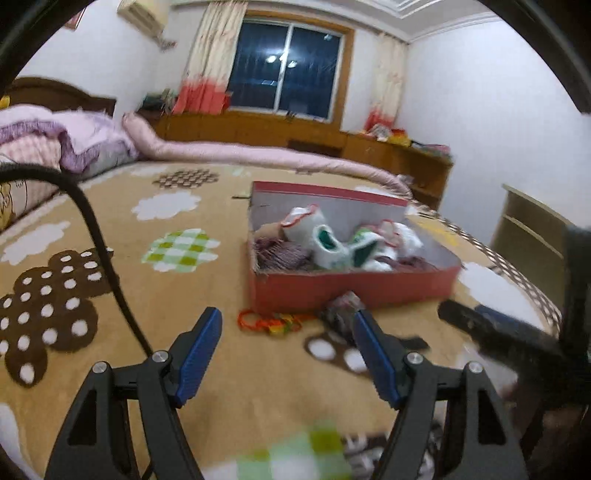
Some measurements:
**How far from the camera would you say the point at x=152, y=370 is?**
About 0.06 metres from the camera.

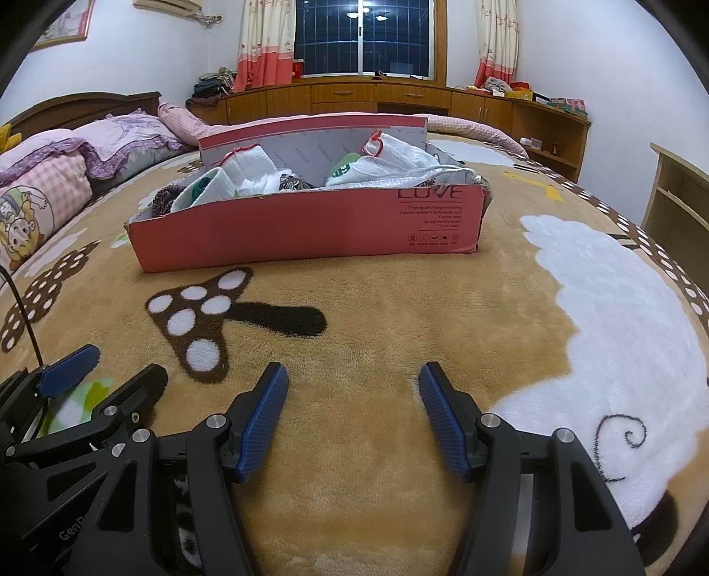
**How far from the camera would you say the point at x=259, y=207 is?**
About 0.15 metres from the camera.

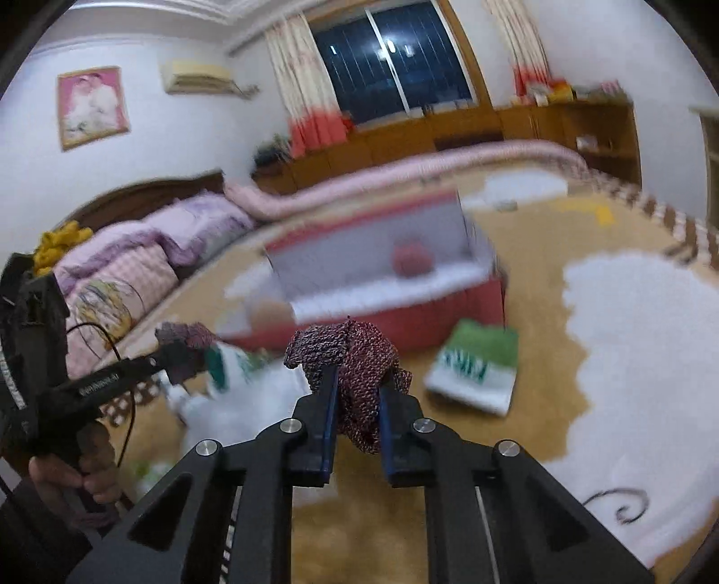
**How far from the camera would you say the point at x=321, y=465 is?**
About 0.06 metres from the camera.

